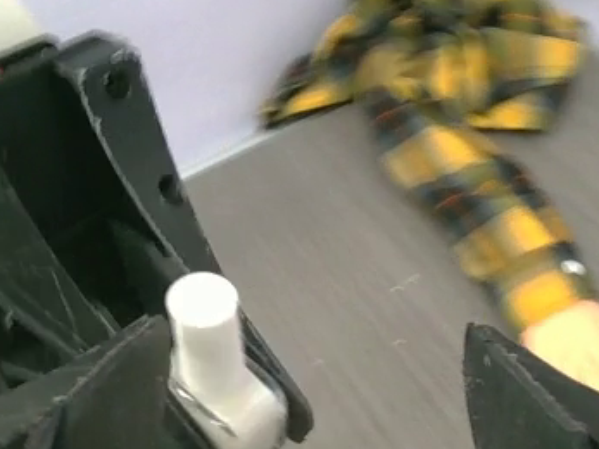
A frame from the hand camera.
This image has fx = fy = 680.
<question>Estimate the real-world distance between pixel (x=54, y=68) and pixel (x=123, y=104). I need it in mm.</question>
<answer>20 millimeters</answer>
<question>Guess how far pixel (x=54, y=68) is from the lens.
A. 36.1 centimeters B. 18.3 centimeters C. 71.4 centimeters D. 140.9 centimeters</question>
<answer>B. 18.3 centimeters</answer>
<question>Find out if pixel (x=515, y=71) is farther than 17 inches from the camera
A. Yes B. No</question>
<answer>A. Yes</answer>
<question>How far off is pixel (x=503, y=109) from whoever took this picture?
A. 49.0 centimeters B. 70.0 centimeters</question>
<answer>B. 70.0 centimeters</answer>
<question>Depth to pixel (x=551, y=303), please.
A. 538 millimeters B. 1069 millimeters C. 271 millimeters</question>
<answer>A. 538 millimeters</answer>
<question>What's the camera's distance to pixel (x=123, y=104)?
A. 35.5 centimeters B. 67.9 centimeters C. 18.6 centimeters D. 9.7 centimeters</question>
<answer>C. 18.6 centimeters</answer>
